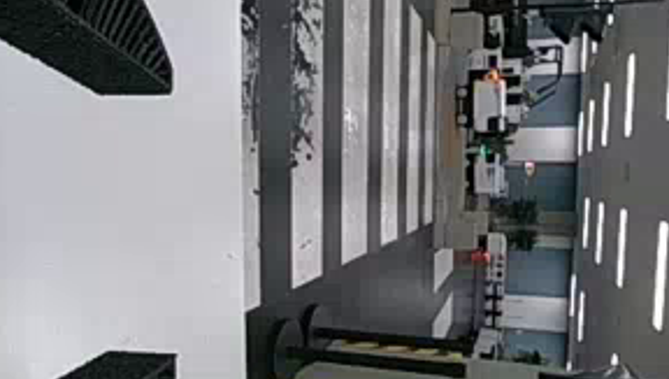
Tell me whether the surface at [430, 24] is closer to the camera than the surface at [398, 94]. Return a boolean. False
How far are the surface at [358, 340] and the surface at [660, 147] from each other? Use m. Around 5.09 metres
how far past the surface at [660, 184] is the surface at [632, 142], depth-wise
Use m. Around 1.57 metres
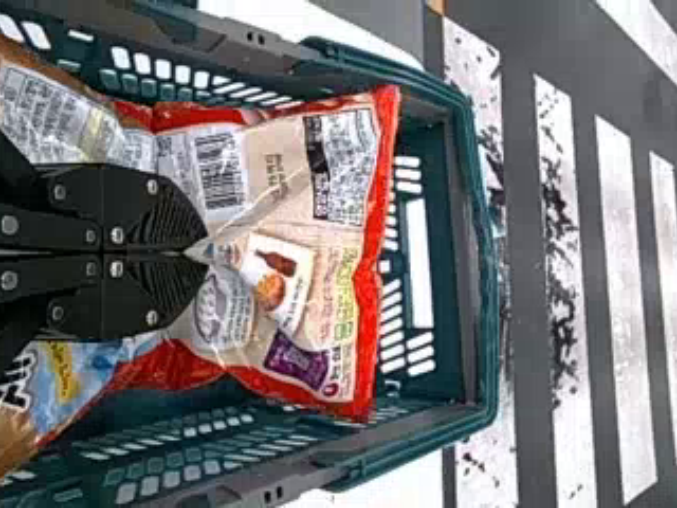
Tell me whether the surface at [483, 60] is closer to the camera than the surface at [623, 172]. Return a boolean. True
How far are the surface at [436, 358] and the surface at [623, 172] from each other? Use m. Around 3.23 metres
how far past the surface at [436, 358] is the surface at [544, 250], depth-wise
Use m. Around 1.87 metres
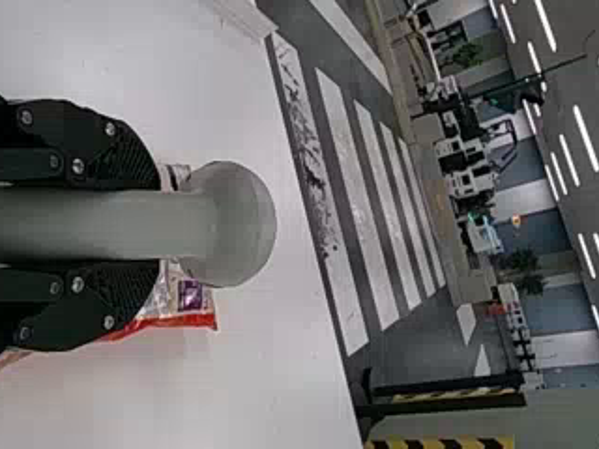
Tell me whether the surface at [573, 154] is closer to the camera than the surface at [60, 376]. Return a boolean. False
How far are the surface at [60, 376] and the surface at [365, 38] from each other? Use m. Around 6.29 metres
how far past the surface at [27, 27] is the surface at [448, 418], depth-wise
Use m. Around 2.11 metres
